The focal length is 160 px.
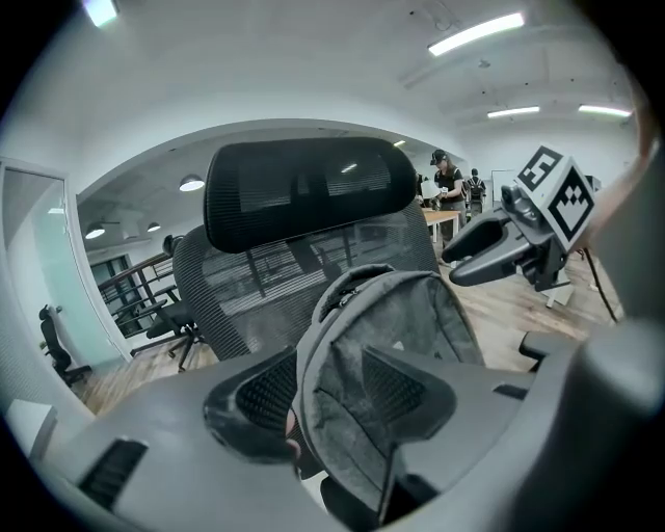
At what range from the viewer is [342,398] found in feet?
0.426

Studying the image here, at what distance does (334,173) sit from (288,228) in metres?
0.119

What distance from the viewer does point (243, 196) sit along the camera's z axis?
0.170 m

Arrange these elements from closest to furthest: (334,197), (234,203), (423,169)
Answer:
(234,203), (334,197), (423,169)

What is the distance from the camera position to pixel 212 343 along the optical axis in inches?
6.90

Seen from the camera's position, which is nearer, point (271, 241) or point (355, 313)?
point (355, 313)

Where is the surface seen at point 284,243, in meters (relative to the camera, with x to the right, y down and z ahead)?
(-0.076, -0.039, 0.244)

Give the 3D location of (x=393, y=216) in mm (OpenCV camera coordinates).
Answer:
(139, -116, 329)

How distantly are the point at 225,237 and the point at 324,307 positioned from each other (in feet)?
0.483

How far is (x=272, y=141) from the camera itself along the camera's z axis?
205 millimetres

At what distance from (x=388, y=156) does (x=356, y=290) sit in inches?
10.00

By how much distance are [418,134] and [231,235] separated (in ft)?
12.562

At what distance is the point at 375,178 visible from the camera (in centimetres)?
25.6

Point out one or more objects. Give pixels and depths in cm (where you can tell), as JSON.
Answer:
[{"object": "mesh backrest", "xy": [224, 287]}, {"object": "bag", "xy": [416, 311], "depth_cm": 21.2}, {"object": "person", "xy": [449, 183]}, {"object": "headrest", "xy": [302, 191], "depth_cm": 21.9}]

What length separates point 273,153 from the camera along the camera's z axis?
197mm

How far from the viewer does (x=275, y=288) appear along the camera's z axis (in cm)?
23.0

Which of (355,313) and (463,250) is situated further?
(463,250)

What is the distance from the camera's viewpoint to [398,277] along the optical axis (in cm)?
20.4
